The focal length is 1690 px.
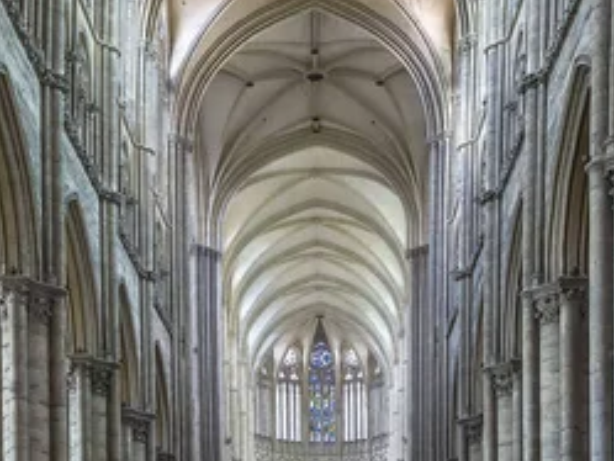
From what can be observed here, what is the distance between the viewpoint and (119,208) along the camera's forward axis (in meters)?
42.4

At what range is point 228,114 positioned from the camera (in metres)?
68.6

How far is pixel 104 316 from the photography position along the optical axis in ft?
132

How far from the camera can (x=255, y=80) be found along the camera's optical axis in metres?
66.7

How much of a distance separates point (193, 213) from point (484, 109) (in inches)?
848

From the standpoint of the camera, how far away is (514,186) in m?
39.6

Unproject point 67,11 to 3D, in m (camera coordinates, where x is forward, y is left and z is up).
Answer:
(36.69, 5.17, 4.75)

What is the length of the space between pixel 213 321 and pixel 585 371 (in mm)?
39464

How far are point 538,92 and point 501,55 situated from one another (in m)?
9.11

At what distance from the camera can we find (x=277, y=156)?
72.0m

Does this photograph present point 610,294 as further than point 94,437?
No

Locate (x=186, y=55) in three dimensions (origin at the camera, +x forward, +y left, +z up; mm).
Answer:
(59318, 4230, 6132)

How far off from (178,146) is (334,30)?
7881mm

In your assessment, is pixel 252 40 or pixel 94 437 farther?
pixel 252 40

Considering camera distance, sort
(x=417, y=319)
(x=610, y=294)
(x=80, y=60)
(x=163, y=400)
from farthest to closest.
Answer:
(x=417, y=319), (x=163, y=400), (x=80, y=60), (x=610, y=294)

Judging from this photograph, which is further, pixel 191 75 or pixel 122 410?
pixel 191 75

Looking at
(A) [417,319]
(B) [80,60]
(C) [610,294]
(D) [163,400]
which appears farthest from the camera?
(A) [417,319]

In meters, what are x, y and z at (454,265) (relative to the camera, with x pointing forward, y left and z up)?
(56.54, -4.96, -1.16)

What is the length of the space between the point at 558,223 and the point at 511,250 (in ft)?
27.1

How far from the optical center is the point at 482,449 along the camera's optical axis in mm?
48810

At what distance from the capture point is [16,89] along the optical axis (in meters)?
30.2

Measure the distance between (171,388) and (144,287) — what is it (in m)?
8.85

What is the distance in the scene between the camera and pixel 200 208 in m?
68.2
